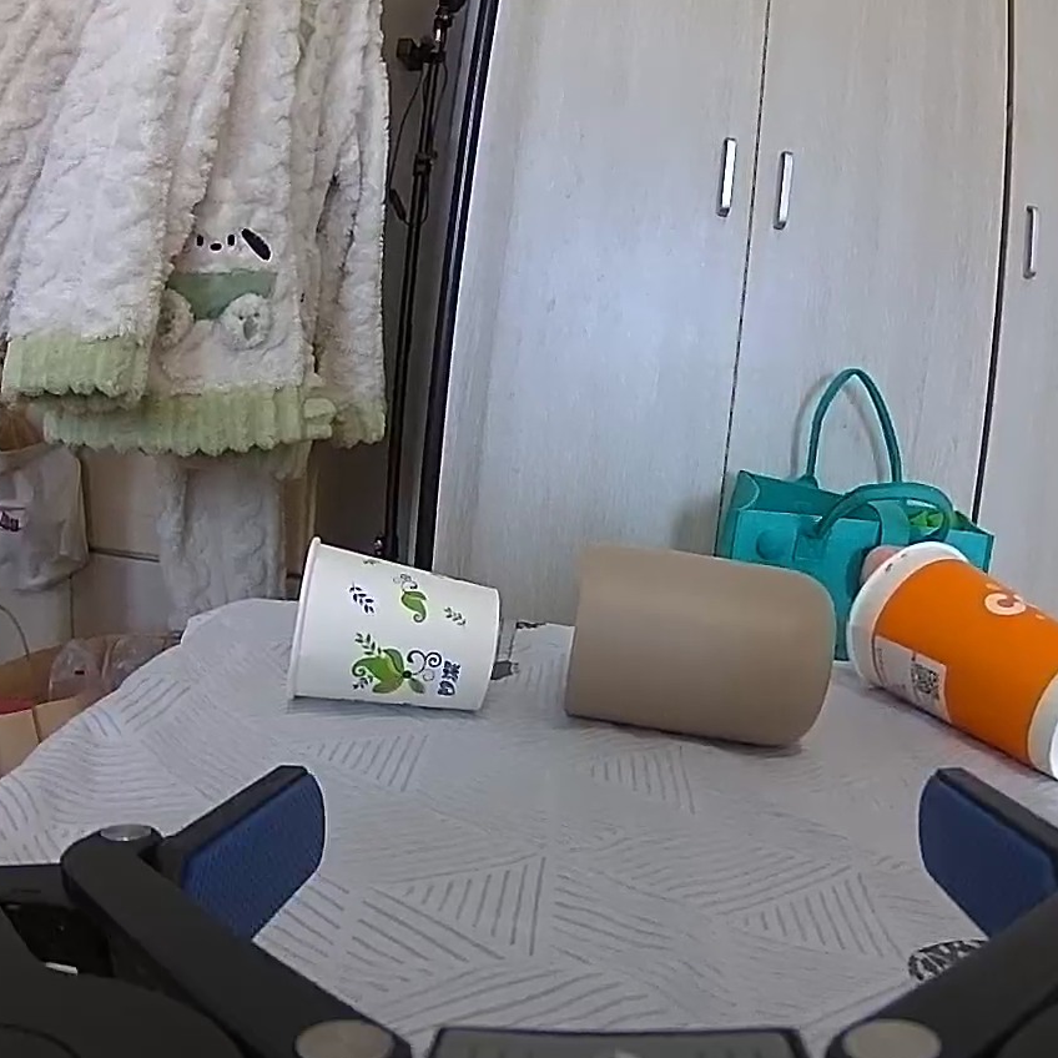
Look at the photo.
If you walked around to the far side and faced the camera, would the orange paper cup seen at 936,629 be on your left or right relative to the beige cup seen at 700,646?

left

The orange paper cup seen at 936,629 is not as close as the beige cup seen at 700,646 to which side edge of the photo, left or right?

left

